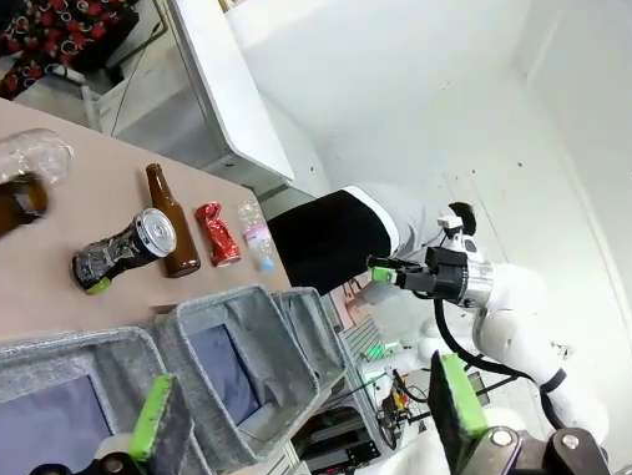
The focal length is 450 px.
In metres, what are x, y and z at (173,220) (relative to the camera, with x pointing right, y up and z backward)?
(-0.221, 0.028, -0.682)

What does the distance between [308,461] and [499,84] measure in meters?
3.025

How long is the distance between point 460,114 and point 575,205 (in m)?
1.132

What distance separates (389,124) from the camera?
343.9cm

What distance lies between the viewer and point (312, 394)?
726 mm

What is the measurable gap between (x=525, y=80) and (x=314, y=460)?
313.2cm

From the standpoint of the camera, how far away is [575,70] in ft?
9.052

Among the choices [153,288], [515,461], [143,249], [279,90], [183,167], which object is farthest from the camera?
[279,90]

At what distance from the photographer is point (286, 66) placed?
7.267 ft

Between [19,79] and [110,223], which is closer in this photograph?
[110,223]

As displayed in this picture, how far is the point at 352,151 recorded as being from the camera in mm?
3494

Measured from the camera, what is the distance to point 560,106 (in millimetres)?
3101

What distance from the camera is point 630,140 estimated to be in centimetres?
256.8

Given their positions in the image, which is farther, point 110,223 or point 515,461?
point 110,223

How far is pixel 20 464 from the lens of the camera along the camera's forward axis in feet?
0.988

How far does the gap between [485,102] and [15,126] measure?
3.434 meters

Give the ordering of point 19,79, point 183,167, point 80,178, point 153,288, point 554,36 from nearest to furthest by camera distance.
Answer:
point 80,178
point 153,288
point 183,167
point 19,79
point 554,36

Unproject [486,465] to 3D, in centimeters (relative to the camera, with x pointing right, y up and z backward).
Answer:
(3.6, -4.7, -8.1)

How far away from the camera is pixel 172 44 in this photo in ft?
7.198

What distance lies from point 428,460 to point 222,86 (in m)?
1.258

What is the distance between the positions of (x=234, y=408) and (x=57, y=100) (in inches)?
73.52

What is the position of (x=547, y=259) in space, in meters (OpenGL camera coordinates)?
(1.737, -0.153, -3.087)

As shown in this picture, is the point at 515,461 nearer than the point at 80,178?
Yes
